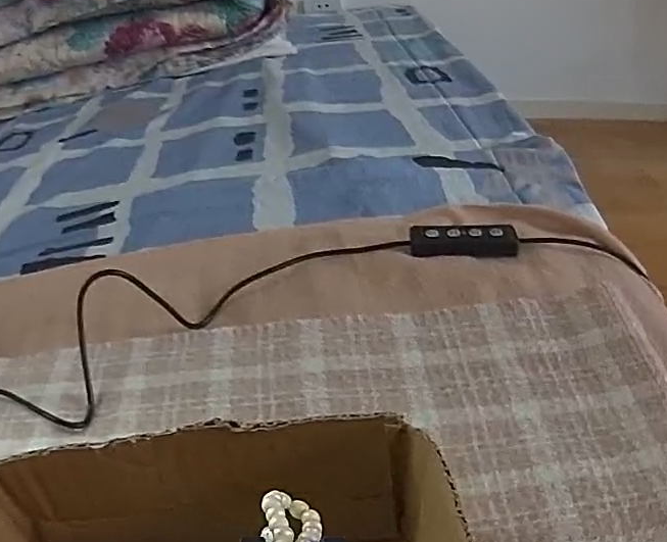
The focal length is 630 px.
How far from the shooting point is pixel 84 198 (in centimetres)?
59.7

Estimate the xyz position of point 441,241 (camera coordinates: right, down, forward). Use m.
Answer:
(0.068, -0.020, 0.395)

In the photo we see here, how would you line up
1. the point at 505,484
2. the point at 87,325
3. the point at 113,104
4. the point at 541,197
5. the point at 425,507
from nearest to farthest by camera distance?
the point at 425,507 < the point at 505,484 < the point at 87,325 < the point at 541,197 < the point at 113,104

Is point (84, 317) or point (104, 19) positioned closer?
point (84, 317)

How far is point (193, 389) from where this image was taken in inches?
12.26

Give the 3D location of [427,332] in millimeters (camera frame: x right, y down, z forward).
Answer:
(50, 32, 329)

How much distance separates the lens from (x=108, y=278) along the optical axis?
41.5 cm

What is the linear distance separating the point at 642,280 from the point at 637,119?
1.33m

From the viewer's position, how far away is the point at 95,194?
0.60 meters

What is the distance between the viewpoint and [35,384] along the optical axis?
0.33 meters

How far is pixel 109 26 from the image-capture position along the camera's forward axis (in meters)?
0.91

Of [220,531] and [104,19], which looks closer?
[220,531]

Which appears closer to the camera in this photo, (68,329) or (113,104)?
(68,329)

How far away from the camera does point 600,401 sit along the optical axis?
27.1 centimetres

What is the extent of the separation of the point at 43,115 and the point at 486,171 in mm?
703

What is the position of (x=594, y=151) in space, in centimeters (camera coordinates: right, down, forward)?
(58.8, -29.0, 133.0)

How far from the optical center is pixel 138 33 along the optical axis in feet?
3.00

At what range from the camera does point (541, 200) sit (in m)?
0.48

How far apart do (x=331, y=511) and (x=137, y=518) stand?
73mm

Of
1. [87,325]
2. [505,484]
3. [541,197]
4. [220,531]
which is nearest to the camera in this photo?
[220,531]

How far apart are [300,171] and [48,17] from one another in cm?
61.5

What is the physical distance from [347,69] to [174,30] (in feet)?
0.93

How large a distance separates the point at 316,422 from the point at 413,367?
4.66 inches
